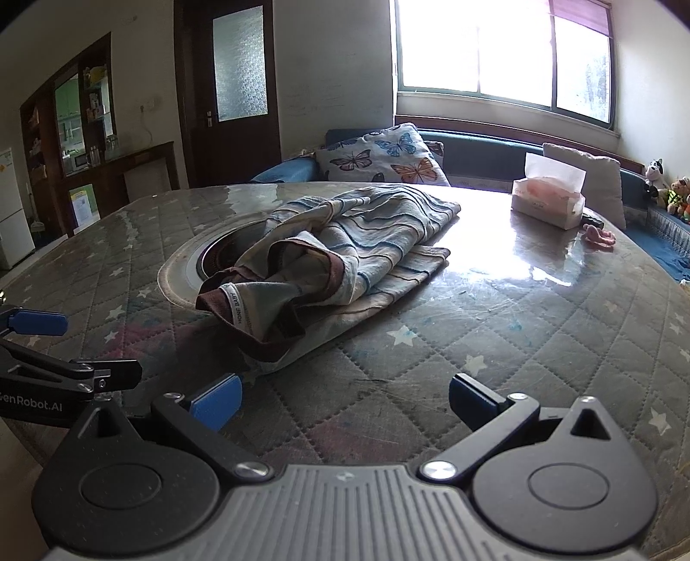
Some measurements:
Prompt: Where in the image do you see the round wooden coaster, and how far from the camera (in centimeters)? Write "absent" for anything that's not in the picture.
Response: absent

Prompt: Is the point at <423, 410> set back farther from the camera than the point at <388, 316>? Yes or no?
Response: No.

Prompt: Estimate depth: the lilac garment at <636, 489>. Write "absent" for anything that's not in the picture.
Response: absent

